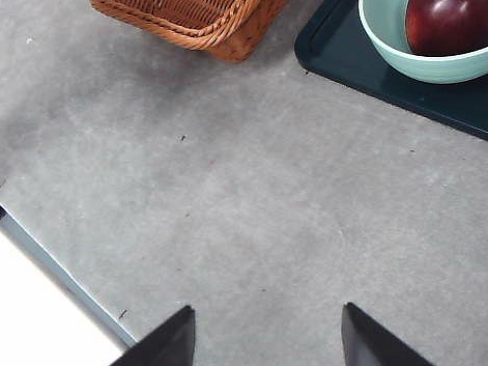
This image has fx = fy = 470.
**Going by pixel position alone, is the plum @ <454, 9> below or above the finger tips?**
above

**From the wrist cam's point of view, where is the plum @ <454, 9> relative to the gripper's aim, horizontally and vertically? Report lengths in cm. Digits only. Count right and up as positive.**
[11.7, 8.1]

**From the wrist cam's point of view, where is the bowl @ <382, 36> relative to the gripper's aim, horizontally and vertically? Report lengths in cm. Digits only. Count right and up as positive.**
[8.2, 6.5]

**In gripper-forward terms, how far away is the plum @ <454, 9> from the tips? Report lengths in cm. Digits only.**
21.3

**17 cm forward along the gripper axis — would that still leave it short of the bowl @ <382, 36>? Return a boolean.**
true

